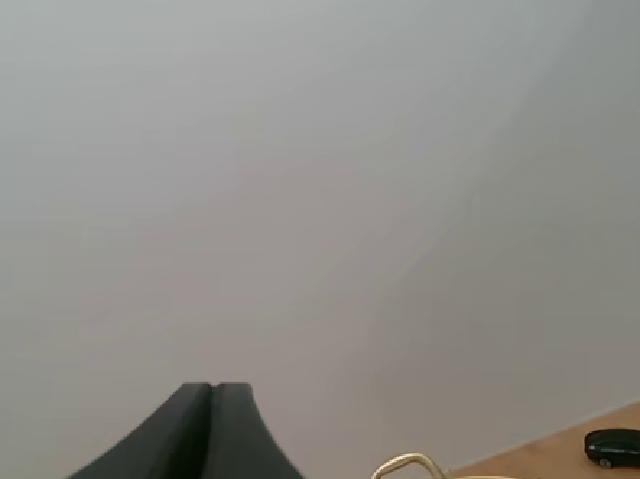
> What's the distance from my viewpoint to pixel (12, 100)? (in inches) Round it.
The depth is 17 inches.
> dist pixel (402, 393) to pixel (12, 100)? (in inches) Round it.
My estimate is 16 inches.
> Measure pixel (39, 170) to pixel (309, 69), straight line. (in inches) Round it.
Close to 9 inches.
> Quick one: depth of pixel (402, 393)? (in inches) Round it.
20 inches, roughly.
> How far off is pixel (113, 214) from whoever took this picture? (in inches) Round it.
Maybe 18 inches.
